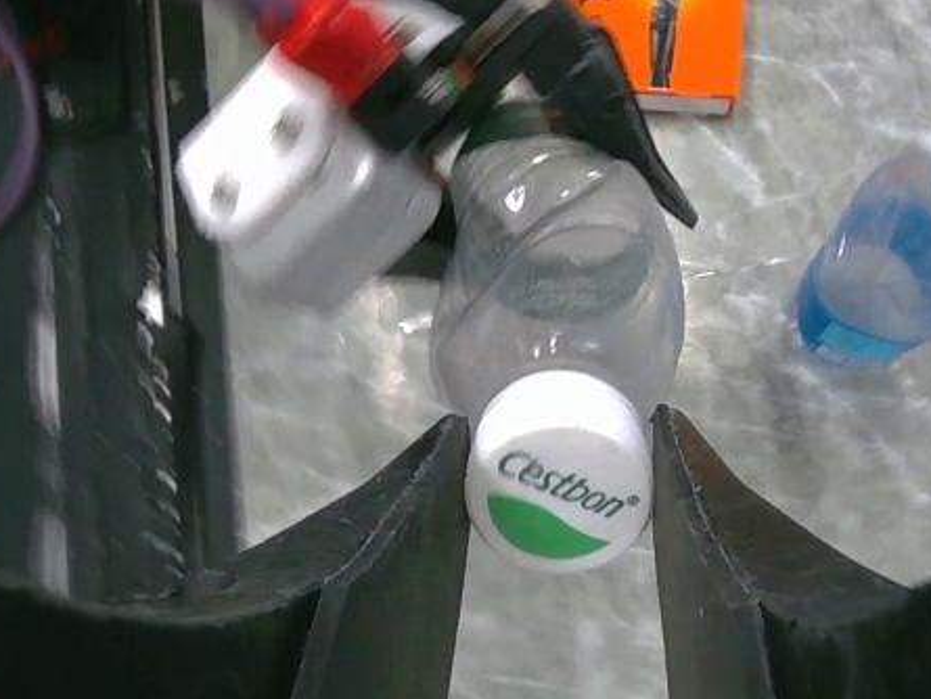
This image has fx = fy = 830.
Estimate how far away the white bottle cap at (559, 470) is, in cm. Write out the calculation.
Physical size ≈ 3.4 cm
Opposite edges: (559, 371), (559, 572)
Size in pixels = 572 - 371 = 201 px
Depth = focal length × physical size / size in pixels = 830 × 3.4 / 201 = 14.0 cm
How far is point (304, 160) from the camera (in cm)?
16.3
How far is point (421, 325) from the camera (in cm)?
45.7
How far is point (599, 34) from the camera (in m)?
0.210
